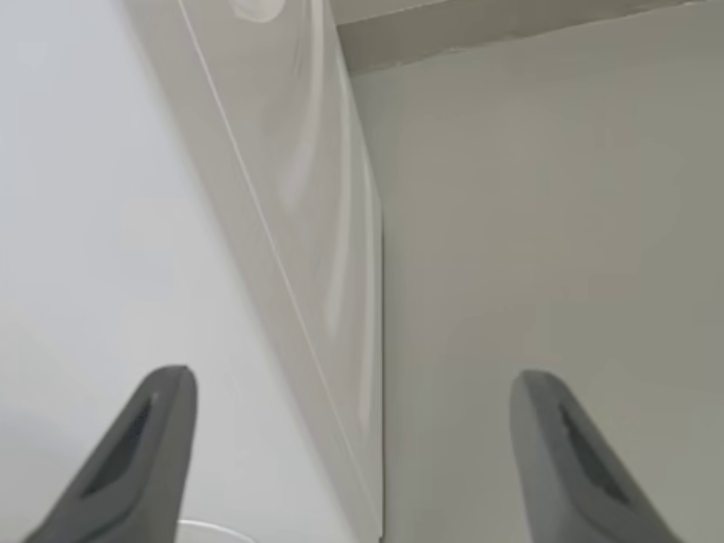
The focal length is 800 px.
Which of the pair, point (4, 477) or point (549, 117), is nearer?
point (4, 477)

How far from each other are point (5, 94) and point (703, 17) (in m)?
0.885

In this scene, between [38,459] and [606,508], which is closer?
[606,508]

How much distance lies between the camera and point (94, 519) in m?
0.078

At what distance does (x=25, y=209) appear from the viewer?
30.1 centimetres

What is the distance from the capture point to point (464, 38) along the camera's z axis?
39.46 inches

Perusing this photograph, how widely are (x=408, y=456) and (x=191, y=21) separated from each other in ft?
1.231

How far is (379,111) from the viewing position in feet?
3.170

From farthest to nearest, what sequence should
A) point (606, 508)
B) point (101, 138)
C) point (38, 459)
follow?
point (38, 459) > point (101, 138) > point (606, 508)

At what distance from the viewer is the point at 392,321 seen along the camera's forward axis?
0.687 meters

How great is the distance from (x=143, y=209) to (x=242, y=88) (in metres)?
0.081

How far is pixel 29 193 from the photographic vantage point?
296mm

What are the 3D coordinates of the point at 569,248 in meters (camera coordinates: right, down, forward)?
(0.179, -0.019, 0.710)

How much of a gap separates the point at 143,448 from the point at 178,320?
25.6 centimetres

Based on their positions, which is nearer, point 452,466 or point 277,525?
point 277,525

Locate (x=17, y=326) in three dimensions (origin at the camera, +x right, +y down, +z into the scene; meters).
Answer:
(-0.148, 0.024, 0.342)

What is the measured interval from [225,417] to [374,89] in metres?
0.699

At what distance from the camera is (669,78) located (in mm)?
870

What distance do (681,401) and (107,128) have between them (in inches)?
17.42

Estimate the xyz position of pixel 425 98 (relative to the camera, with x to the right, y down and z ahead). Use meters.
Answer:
(0.074, -0.205, 0.959)

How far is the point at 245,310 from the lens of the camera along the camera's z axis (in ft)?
1.098

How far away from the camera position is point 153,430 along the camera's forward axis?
3.50 inches

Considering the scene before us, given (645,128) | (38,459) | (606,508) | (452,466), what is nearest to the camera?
(606,508)
